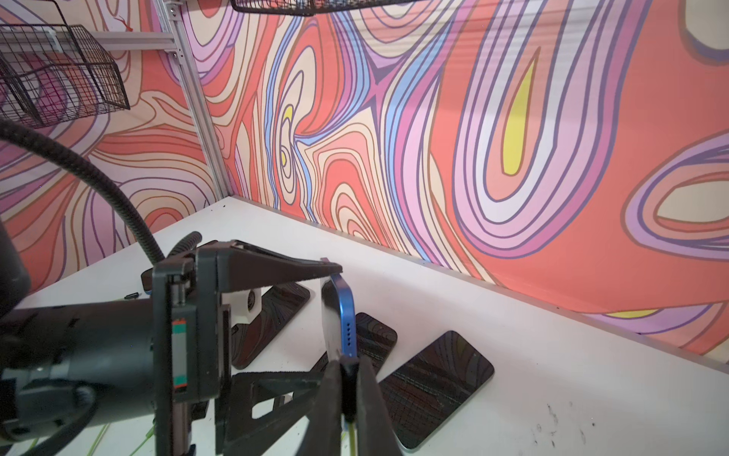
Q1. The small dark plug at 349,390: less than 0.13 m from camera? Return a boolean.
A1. true

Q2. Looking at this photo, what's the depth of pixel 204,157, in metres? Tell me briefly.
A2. The z-distance from the camera to pixel 204,157 is 0.759 m.

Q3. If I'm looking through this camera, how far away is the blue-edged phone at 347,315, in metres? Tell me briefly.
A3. The camera is separated from the blue-edged phone at 347,315 by 0.131 m.

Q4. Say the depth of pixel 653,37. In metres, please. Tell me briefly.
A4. The distance between the lens and pixel 653,37 is 0.266 m.

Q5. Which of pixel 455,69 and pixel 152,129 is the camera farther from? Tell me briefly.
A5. Of the pair pixel 455,69 and pixel 152,129, the one farther out is pixel 152,129.

